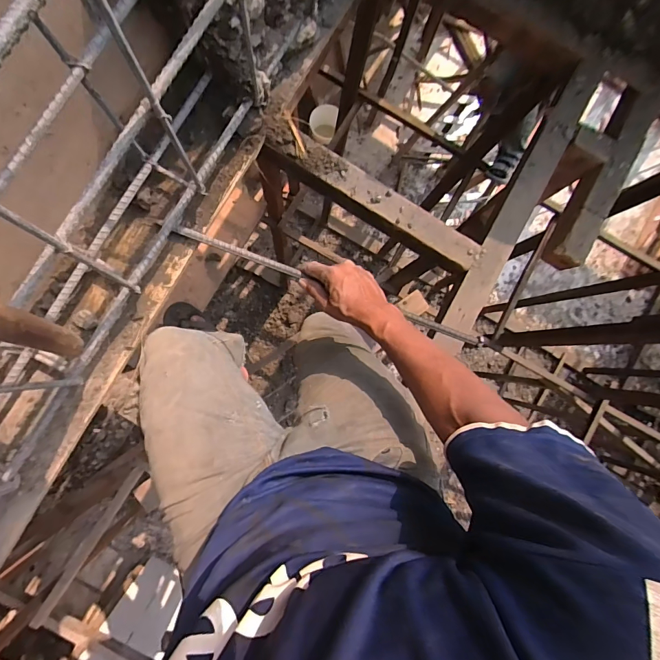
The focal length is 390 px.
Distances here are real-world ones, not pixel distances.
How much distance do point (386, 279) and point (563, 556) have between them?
1633 mm

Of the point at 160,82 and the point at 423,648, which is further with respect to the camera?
the point at 160,82

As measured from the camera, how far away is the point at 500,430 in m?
0.383

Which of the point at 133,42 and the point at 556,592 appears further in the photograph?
the point at 133,42

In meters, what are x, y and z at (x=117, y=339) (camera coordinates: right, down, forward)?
(-0.315, 0.015, 0.576)

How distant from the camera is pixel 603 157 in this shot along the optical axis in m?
0.677

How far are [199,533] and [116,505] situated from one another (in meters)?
1.534

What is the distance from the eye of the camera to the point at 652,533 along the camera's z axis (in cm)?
21.5

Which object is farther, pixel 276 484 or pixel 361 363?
pixel 361 363

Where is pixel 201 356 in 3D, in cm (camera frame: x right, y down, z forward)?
(-18.6, 3.8, 55.9)

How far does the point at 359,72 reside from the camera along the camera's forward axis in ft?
5.131

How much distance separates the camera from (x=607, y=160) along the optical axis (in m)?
0.670

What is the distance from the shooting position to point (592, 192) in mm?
675

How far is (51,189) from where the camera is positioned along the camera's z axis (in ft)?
1.611

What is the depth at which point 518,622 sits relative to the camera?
181 millimetres

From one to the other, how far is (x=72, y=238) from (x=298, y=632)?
58.4 centimetres

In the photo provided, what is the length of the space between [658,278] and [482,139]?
1.329m

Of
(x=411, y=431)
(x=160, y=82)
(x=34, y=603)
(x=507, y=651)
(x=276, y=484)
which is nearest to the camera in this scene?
(x=507, y=651)

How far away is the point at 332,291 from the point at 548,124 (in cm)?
50.4

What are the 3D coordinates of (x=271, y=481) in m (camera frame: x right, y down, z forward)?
(-0.069, 0.179, 0.458)

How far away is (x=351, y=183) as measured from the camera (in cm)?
63.0

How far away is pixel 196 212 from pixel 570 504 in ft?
1.899

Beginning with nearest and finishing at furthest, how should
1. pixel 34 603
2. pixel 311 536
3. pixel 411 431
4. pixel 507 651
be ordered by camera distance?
pixel 507 651
pixel 311 536
pixel 411 431
pixel 34 603
